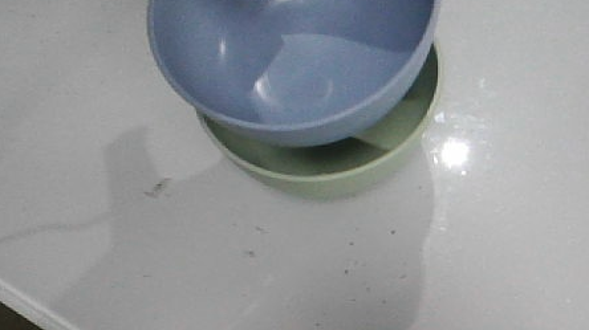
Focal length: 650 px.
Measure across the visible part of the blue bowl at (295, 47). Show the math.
Physical size ≈ 12.8 cm
Edges: (151, 47), (429, 47)
Size in pixels = 429 - 151 = 278 px
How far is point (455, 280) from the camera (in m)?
0.361
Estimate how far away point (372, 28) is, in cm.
37.7
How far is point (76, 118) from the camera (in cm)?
41.9
